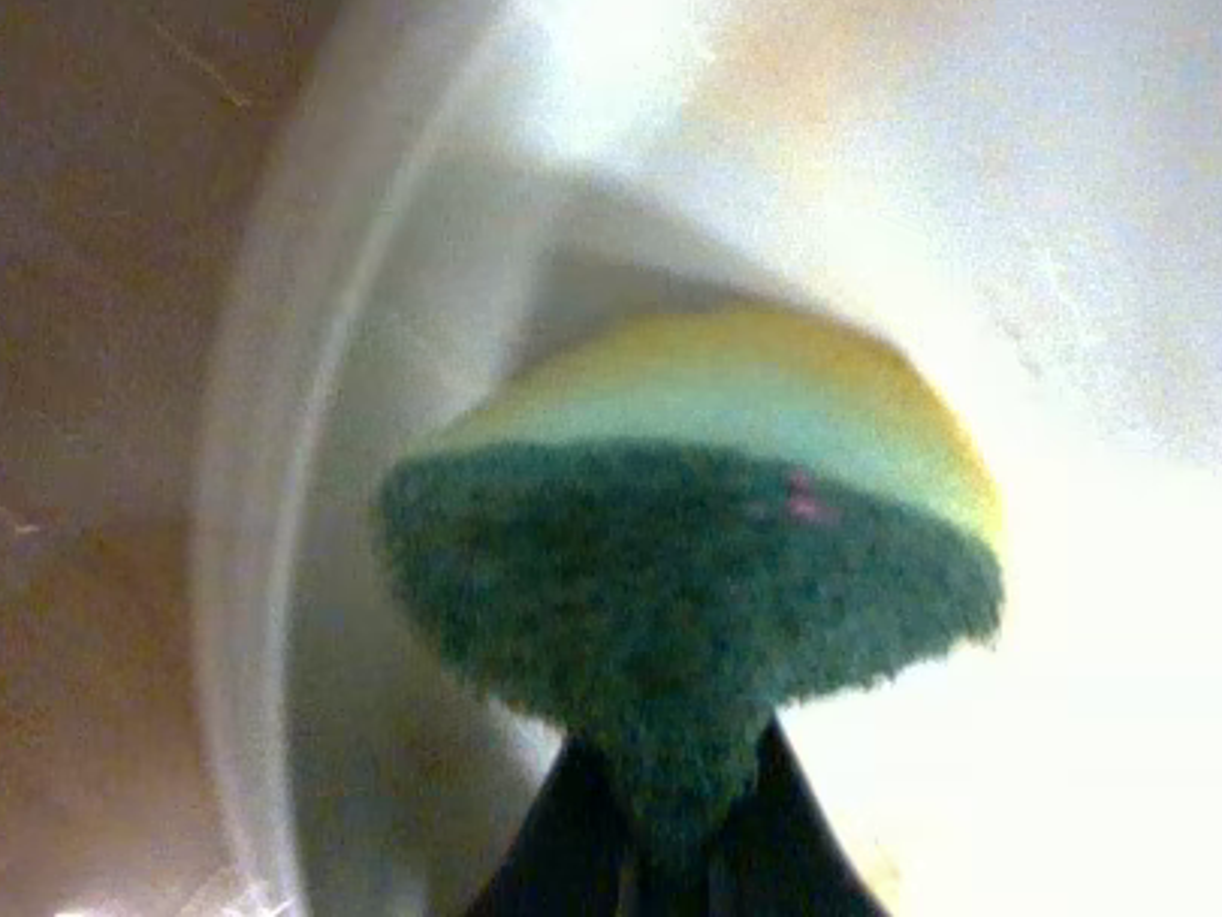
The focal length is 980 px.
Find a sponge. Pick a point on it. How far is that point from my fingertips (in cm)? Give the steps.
Where the fingertips would meet: pixel (675, 723), depth ≈ 9.5 cm
Sponge: pixel (692, 535), depth ≈ 8.0 cm
Ahead = object depth - fingertip depth = 8.0 - 9.5 = -1.5 cm
Right of the fingertips ≈ 0.2 cm
Down from the fingertips ≈ -2.1 cm
Distance = √(ahead² + right² + down²) = √((-1.5)² + 0.2² + (-2.1)²) = 2.6 cm
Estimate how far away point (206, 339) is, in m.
0.084
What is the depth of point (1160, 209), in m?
0.090
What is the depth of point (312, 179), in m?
0.082
